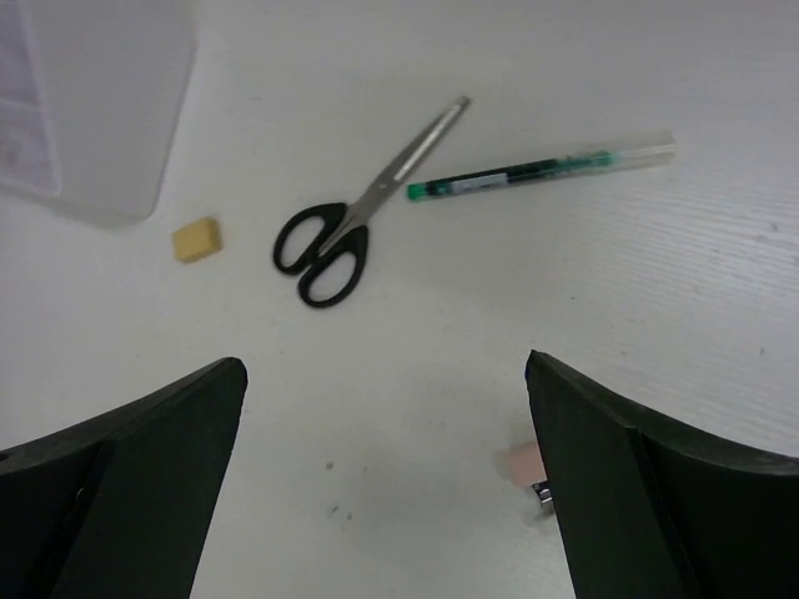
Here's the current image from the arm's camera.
- Jaw opening for the tan eraser seen at 197,240? Measure in metres. Number only.
= 0.025
- The tan eraser seen at 197,240 to the scissors seen at 342,236, how far? Measure in metres. Number only.
= 0.112
- What's the distance to the green pen from the camera position? Measure in metres. Number only.
= 0.251
